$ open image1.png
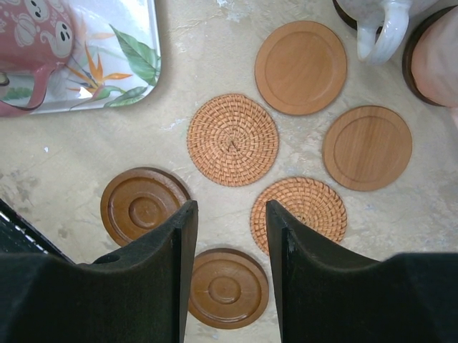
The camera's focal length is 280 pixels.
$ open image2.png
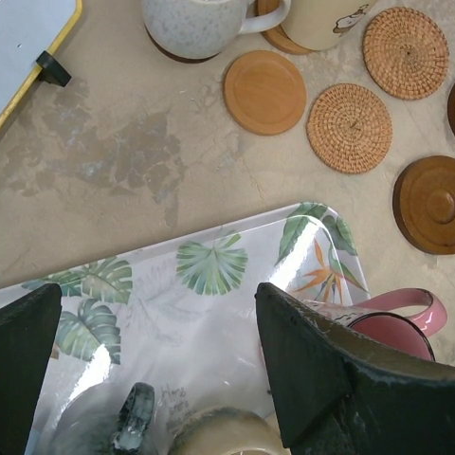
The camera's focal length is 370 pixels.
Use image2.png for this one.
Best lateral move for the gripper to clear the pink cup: left.
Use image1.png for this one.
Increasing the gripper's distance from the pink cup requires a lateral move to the right.
